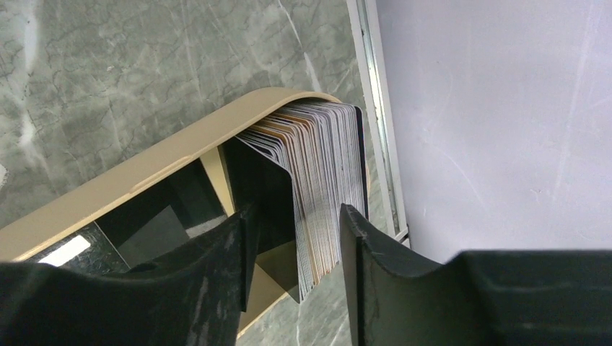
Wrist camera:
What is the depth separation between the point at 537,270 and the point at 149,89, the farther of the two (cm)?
The point at 149,89 is 11.0 cm farther back.
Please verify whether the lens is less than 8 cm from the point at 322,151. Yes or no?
no
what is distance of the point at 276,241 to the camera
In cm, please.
The point at 276,241 sits about 15.8 cm away.
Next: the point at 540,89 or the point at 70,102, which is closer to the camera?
The closer one is the point at 70,102.
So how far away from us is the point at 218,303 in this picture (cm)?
The depth is 9.2 cm.
